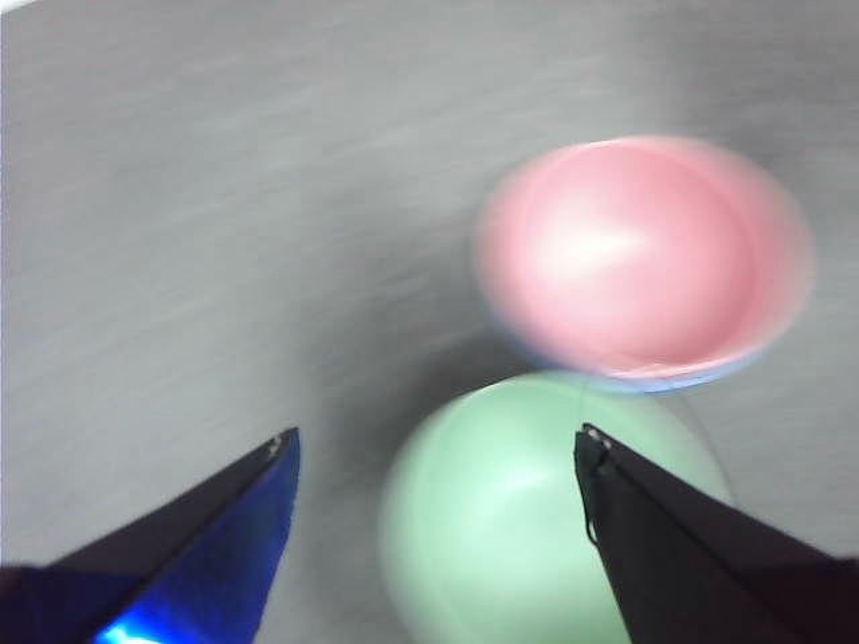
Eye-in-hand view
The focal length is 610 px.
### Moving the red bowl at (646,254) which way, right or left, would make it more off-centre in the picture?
right

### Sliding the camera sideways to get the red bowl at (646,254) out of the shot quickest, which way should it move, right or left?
left

